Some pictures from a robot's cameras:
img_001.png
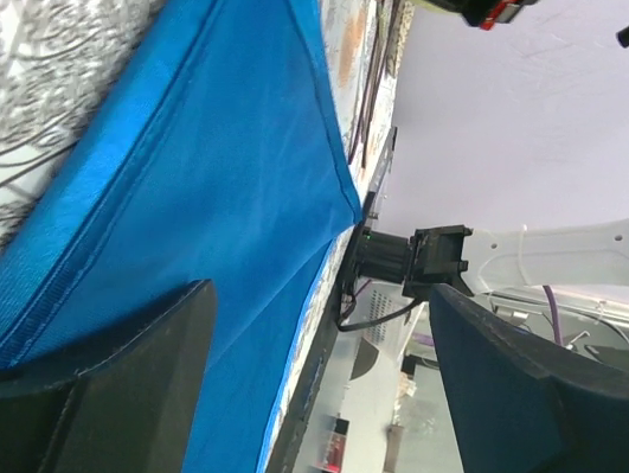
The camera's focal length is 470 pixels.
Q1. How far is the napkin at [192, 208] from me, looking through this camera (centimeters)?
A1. 14.1 centimetres

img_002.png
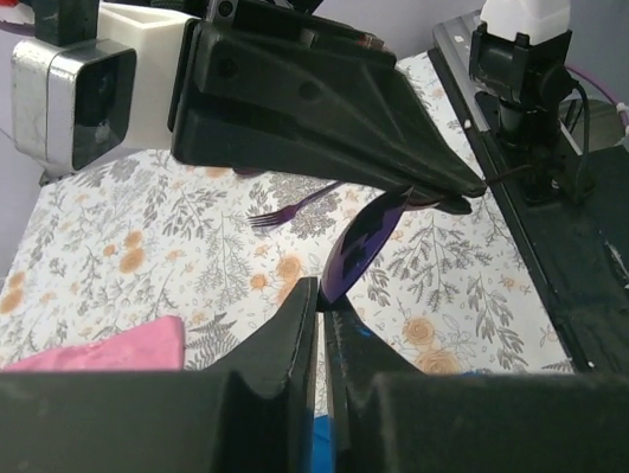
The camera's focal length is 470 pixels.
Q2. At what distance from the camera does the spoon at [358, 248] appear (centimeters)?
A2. 13.0 centimetres

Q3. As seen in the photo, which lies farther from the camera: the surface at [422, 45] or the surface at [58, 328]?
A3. the surface at [422, 45]

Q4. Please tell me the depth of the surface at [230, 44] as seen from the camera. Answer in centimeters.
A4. 17.2 centimetres

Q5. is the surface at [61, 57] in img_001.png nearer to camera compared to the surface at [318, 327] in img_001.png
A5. yes

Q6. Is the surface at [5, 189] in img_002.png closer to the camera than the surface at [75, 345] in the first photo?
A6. no

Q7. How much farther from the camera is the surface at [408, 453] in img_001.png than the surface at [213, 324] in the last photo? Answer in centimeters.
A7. 202.3 centimetres

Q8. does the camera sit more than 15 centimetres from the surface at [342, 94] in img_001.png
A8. yes

